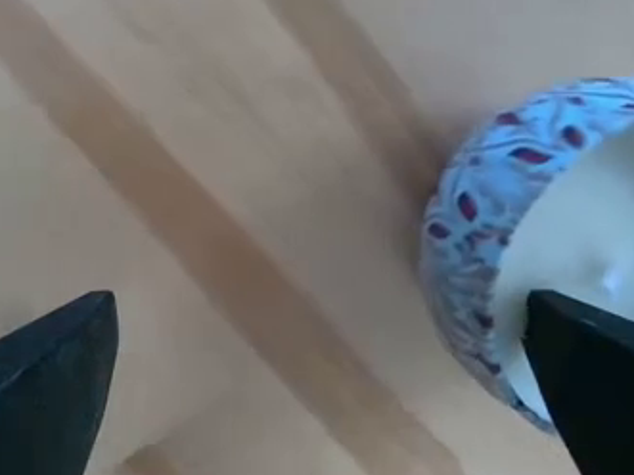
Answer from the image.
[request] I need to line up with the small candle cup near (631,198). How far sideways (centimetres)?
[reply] Right by 5.4cm.
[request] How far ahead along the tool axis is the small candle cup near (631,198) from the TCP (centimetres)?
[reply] 0.9cm.
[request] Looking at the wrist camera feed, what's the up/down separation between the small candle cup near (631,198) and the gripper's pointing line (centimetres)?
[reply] Up by 1.8cm.
